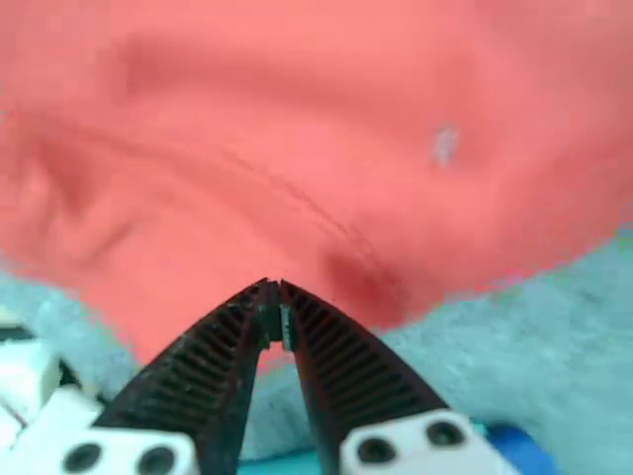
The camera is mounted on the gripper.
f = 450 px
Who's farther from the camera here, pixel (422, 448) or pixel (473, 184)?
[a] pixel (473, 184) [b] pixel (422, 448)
a
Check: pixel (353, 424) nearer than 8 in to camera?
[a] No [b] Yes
b
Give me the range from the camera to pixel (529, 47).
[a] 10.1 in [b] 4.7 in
b
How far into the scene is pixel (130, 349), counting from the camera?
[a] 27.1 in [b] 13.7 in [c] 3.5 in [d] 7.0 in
d
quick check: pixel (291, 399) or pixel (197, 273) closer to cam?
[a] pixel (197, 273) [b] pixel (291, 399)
a
